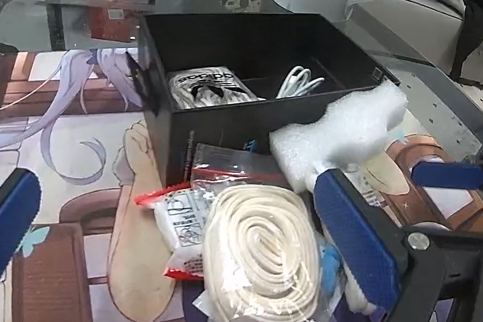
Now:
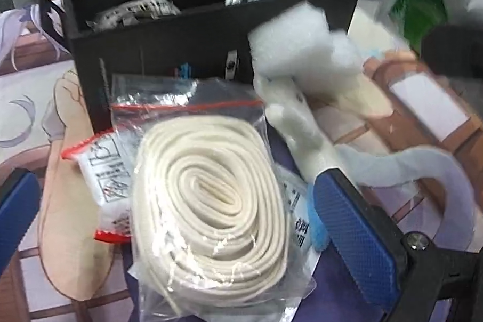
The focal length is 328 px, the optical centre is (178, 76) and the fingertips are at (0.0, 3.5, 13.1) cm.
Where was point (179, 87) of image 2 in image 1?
[245, 159]
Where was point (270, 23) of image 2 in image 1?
[321, 112]
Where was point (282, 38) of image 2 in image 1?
[334, 129]
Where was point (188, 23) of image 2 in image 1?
[259, 108]
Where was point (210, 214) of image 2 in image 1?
[265, 262]
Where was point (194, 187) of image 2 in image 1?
[256, 241]
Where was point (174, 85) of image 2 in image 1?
[242, 157]
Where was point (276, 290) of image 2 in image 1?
out of view
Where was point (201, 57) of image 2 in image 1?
[265, 136]
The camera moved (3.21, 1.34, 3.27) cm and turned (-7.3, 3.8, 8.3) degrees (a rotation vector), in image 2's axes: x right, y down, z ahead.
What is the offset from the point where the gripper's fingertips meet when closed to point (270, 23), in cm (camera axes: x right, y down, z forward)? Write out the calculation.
Same point in image 1: (321, 112)
Lens distortion: too large to triangulate
Depth ≈ 16.4 cm
Right of the camera ≈ 4.8 cm
Down from the camera ≈ -2.7 cm
Offset = (right, down, depth) − fingertips = (4.8, -2.7, 16.4) − (0.0, 3.5, 13.1) = (4.8, -6.2, 3.3) cm
Between the fingers? no
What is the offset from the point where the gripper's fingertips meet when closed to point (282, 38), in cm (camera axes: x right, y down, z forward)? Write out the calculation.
Same point in image 1: (334, 129)
Lens distortion: too large to triangulate
Depth ≈ 15.1 cm
Right of the camera ≈ 5.0 cm
Down from the camera ≈ -1.8 cm
Offset = (right, down, depth) − fingertips = (5.0, -1.8, 15.1) − (0.0, 3.5, 13.1) = (5.0, -5.3, 2.0) cm
Between the fingers? no
